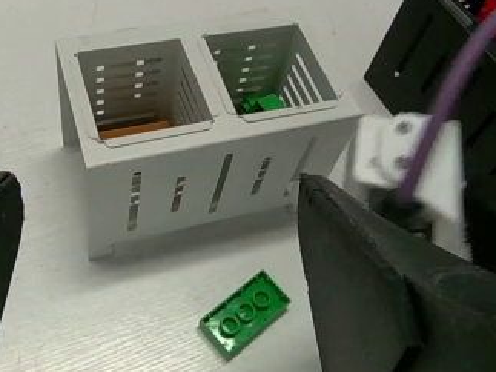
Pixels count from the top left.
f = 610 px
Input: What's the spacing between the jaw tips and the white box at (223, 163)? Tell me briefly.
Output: Around 25.4 centimeters, I'd say.
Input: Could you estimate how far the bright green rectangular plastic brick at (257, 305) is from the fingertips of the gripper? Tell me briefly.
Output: 32.1 centimeters.
